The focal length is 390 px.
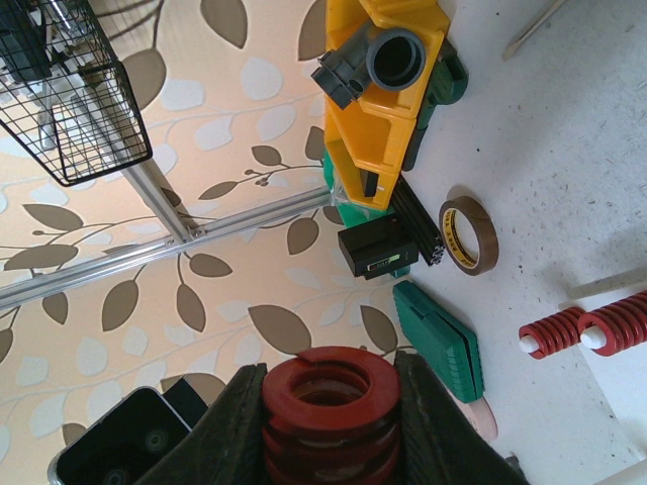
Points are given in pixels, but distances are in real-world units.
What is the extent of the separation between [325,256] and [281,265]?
0.098m

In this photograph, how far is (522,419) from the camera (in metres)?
0.525

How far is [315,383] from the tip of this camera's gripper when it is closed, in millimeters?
3

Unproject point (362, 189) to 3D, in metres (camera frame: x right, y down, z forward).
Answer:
(0.074, -0.091, 0.697)

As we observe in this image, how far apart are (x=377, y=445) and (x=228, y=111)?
0.605 meters

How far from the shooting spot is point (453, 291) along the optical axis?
0.605m

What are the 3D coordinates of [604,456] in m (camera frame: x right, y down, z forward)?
(0.282, 0.214, 0.387)

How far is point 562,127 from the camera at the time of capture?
31.1cm

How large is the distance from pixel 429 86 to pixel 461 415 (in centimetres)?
43.4

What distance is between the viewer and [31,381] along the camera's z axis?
0.778m

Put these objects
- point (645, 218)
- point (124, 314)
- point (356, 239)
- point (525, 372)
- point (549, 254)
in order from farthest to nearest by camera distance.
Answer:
point (124, 314)
point (356, 239)
point (525, 372)
point (549, 254)
point (645, 218)

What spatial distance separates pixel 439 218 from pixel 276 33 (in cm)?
32.9

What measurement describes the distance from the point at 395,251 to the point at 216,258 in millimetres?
416

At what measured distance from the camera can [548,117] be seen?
0.321 m

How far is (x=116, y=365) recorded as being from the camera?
78.9 cm

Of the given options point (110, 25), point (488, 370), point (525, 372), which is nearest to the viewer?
point (110, 25)

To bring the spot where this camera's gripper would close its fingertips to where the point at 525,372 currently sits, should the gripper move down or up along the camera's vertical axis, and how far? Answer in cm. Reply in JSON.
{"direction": "down", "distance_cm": 12.8}

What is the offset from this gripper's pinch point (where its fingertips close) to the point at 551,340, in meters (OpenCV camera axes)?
(0.191, 0.049, 0.228)

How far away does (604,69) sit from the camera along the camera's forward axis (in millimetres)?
263

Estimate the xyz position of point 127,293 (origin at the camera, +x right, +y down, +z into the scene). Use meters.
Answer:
(-0.417, 0.114, 0.845)

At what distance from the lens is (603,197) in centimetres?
29.5

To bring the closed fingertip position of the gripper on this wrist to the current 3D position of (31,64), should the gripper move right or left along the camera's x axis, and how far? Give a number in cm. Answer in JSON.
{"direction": "left", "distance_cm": 20.7}

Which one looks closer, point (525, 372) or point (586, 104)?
point (586, 104)

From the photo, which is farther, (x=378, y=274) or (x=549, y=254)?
(x=378, y=274)

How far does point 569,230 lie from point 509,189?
79mm

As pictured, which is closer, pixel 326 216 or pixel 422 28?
pixel 422 28

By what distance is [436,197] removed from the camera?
55.7cm
